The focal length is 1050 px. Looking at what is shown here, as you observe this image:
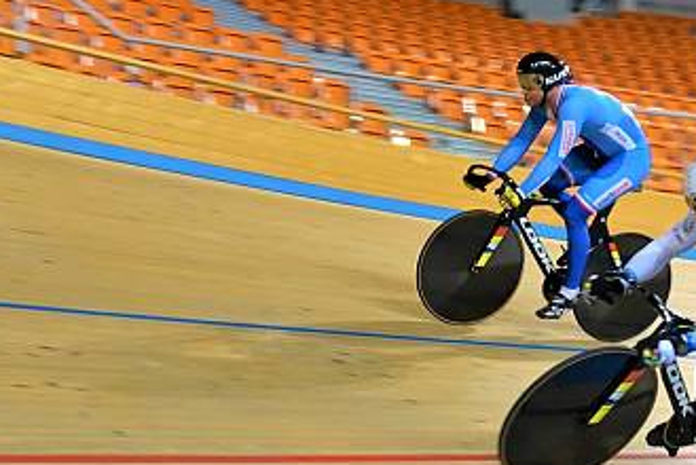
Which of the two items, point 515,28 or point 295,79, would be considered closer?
point 295,79

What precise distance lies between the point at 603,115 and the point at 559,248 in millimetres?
2167

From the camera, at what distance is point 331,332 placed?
3.84 m

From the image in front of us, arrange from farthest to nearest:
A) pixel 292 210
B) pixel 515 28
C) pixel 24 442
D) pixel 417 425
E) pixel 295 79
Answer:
pixel 515 28 > pixel 295 79 > pixel 292 210 > pixel 417 425 > pixel 24 442

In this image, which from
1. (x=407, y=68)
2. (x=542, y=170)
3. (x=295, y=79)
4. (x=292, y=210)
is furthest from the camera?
(x=407, y=68)

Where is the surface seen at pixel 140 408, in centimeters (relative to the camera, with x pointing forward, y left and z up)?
(282, 55, -47)

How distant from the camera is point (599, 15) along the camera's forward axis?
14.1 meters

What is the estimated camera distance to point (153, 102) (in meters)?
6.26

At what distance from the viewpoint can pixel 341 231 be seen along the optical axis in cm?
544

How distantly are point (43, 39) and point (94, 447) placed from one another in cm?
424

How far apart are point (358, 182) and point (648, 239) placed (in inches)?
107

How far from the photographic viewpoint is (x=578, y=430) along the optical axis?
9.22 ft

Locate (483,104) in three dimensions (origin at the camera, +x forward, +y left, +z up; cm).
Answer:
(843, -108, 103)

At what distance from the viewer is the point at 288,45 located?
9.35m

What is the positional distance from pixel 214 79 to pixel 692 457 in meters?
4.34

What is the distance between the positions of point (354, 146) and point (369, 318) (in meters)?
2.91

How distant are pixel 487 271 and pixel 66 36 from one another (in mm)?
3607

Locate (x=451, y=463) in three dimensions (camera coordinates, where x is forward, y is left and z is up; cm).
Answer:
(293, -28, -63)

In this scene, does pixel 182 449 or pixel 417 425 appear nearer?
pixel 182 449

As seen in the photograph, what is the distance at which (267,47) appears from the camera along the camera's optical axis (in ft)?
28.4

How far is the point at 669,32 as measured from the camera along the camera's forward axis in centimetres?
1393

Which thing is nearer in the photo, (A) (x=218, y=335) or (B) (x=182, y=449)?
(B) (x=182, y=449)

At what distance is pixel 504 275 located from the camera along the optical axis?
4.21 m
